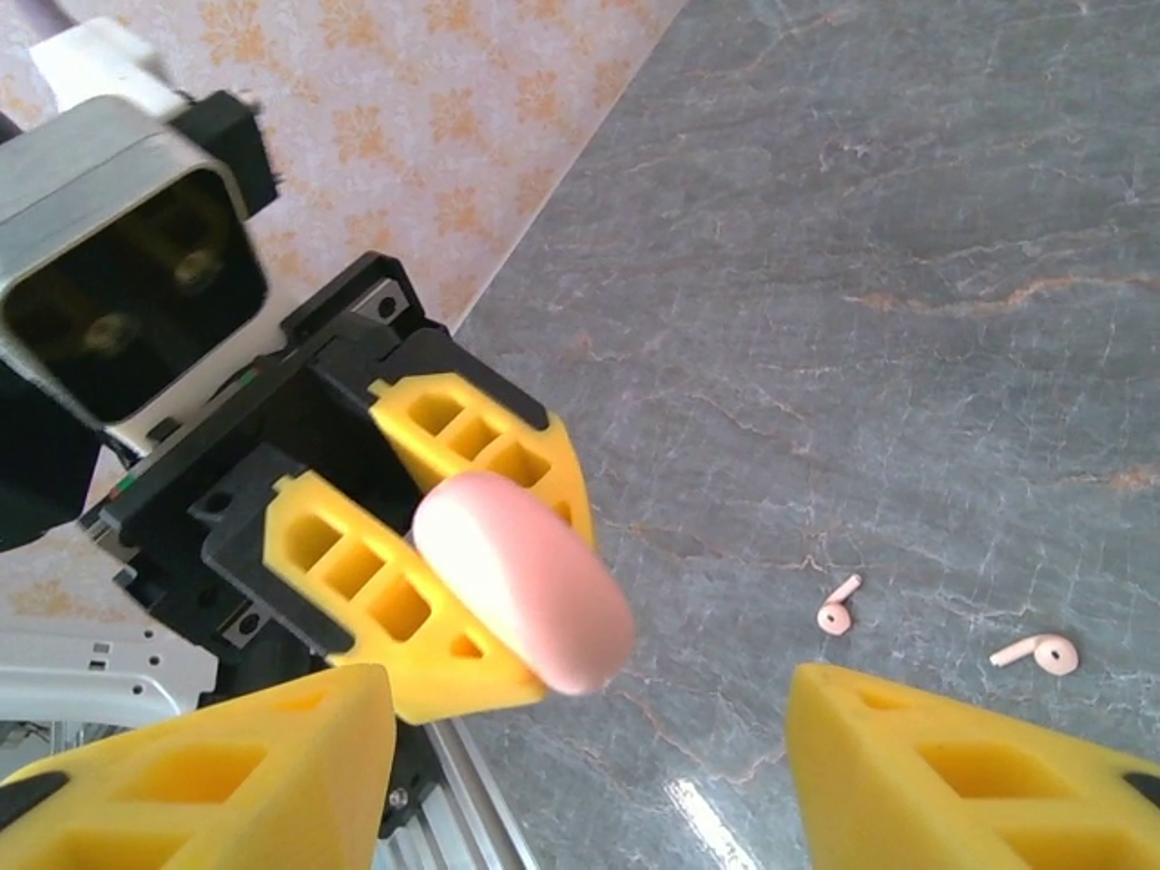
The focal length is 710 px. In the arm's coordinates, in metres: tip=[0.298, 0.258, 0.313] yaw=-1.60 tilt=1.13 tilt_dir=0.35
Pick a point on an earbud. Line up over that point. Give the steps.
Earbud: pixel (1053, 651)
Spot straight below the gripper: (1024, 802)
Error right in the image ≈ 0.029 m
Error up in the image ≈ 0.056 m
Image right, in the arm's axes = (cos(yaw), sin(yaw)) = (cos(-1.60), sin(-1.60)) = (-0.029, -1.000)
Image up, in the arm's axes = (-sin(yaw), cos(yaw)) = (1.000, -0.029)
Move = error right · image right + error up · image up = 0.029 · (-0.029, -1.000) + 0.056 · (1.000, -0.029) = (0.055, -0.031) m
Target = tip + move = (0.298, 0.258) + (0.055, -0.031) = (0.353, 0.227) m
Length of the move = √(0.055² + (-0.031)²) = 0.063 m
Already lined up (within 0.02 m)? 0.063 ≥ 0.02, so no
